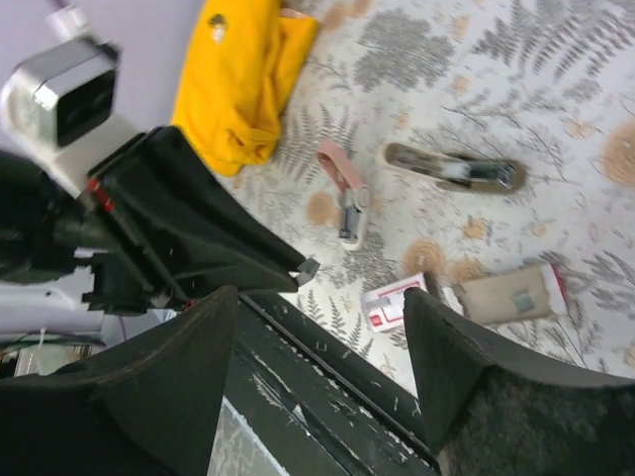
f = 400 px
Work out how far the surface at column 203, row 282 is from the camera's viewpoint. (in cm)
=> The depth is 26.5 centimetres.
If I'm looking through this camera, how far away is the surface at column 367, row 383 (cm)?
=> Around 39.2 centimetres.
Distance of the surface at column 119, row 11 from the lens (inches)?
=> Roughly 27.6 inches.
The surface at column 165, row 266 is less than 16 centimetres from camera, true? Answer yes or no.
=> No
